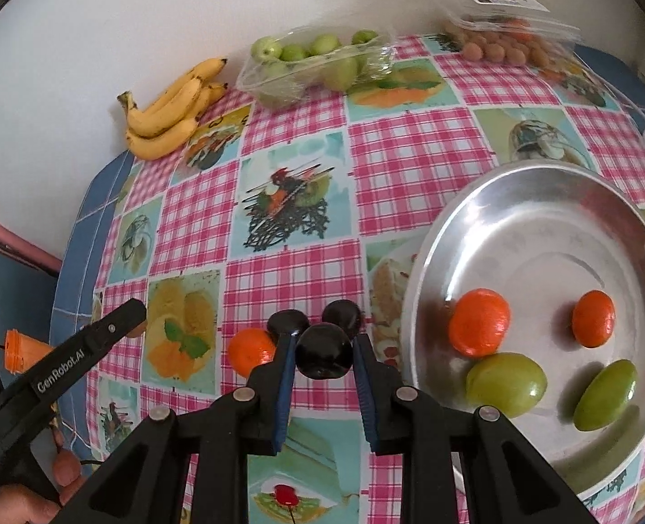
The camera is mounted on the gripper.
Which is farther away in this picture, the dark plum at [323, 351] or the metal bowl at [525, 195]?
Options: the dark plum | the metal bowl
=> the metal bowl
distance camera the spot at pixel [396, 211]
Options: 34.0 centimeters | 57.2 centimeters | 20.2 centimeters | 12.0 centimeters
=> 20.2 centimeters
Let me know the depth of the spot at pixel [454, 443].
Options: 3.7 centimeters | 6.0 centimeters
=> 6.0 centimeters
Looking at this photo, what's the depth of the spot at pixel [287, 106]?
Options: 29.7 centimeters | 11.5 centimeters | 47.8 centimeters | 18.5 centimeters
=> 29.7 centimeters
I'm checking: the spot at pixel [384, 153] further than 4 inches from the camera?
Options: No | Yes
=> Yes
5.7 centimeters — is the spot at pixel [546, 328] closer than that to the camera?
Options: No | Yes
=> No
